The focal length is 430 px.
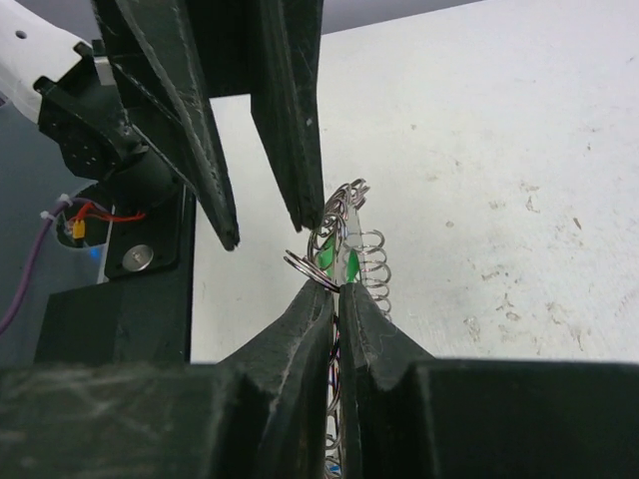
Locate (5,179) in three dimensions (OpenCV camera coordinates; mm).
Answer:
(-376, -72, 536)

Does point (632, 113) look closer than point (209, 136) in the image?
No

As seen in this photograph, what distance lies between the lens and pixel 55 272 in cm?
43.6

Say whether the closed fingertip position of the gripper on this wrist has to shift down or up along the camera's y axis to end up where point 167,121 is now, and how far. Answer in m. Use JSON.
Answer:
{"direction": "up", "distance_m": 0.061}

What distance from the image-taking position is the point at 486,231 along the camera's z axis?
37.9 cm

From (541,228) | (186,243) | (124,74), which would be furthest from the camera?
(186,243)

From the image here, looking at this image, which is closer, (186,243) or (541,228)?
(541,228)

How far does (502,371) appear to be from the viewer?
0.109ft

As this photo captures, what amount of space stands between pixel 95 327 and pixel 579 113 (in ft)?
1.703

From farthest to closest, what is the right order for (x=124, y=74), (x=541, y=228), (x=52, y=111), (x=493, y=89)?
(x=493, y=89) → (x=541, y=228) → (x=52, y=111) → (x=124, y=74)

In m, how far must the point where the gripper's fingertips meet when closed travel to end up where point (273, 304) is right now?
0.232

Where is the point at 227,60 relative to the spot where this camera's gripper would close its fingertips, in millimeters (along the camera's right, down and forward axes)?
(-41, -88, 21)

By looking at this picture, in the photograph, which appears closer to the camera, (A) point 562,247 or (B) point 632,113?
(A) point 562,247

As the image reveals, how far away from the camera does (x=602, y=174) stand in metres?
0.392

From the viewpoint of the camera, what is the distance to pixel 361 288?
131mm

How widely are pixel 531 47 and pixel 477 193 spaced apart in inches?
9.88

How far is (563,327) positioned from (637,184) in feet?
0.558

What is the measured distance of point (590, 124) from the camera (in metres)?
0.429

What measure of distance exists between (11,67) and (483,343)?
411 millimetres

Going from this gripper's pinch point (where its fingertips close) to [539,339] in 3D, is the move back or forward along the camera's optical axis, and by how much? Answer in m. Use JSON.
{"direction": "forward", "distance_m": 0.167}

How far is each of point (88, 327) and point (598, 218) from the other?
0.458m

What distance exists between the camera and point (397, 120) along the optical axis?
18.95 inches

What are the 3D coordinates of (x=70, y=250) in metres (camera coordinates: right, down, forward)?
(-0.251, 0.012, 0.449)

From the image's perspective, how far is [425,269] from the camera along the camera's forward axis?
367mm

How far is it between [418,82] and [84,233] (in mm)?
406

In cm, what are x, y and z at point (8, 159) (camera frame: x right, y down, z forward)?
(-38.8, -10.1, 55.8)

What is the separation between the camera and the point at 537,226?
0.372m
